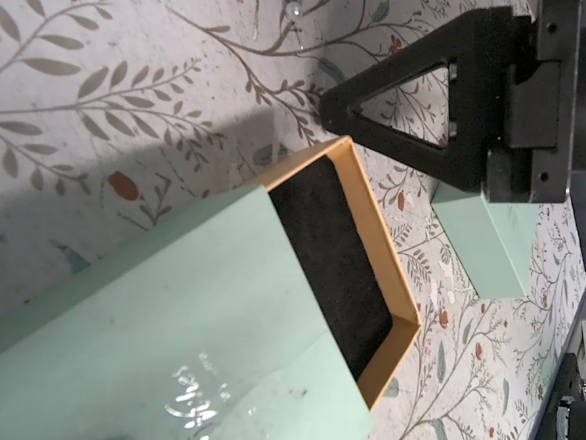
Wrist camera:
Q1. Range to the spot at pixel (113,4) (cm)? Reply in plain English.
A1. Roughly 15.4 centimetres.

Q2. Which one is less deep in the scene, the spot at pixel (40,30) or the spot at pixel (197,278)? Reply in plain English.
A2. The closer one is the spot at pixel (197,278).

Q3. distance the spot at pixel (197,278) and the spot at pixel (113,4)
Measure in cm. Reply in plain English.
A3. 9.1 centimetres

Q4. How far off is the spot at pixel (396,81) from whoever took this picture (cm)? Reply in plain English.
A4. I'd estimate 17.8 centimetres.

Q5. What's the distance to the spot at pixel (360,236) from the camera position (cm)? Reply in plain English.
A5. Looks like 19.1 centimetres.

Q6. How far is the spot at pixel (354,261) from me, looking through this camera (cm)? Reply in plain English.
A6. 18.8 centimetres or so.

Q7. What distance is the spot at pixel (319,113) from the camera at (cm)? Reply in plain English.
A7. The depth is 21.5 centimetres.

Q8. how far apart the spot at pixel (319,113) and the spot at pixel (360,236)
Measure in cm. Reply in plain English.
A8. 6.2 centimetres

